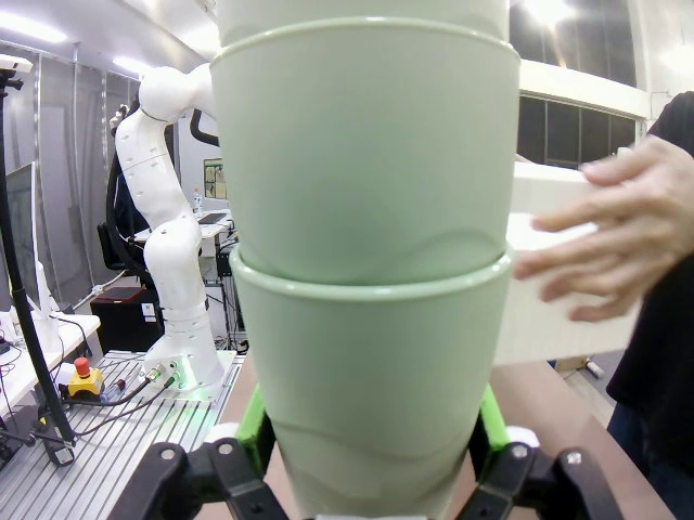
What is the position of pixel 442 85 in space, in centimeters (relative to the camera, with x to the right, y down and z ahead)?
(1.5, -3.0, 5.5)

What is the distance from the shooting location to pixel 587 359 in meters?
2.274

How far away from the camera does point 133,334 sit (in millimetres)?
2015

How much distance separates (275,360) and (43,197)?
12.184ft

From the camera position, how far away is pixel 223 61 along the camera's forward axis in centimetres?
6.1

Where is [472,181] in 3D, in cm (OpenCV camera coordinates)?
(2.2, -1.6, 6.4)

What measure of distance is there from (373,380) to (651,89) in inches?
293.73

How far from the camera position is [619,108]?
5.129 meters

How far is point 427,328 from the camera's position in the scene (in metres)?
0.070

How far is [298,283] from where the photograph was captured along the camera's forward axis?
0.071m

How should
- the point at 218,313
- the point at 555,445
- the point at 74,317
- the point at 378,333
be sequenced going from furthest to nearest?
the point at 218,313
the point at 74,317
the point at 555,445
the point at 378,333

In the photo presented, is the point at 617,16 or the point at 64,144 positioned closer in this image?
the point at 64,144

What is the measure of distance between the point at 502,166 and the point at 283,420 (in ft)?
0.255

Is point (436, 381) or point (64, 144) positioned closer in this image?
point (436, 381)

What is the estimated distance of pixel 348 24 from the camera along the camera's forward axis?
0.050 meters

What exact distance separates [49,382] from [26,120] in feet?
10.304

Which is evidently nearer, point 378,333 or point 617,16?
point 378,333

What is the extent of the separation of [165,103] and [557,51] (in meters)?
6.456

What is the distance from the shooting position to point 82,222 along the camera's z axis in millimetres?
3284

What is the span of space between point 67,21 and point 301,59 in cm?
364.1

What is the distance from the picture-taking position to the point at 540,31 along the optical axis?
479.0 cm

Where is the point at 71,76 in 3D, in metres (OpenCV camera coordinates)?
(-2.677, -1.913, 2.723)

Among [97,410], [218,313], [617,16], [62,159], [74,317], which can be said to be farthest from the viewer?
[617,16]
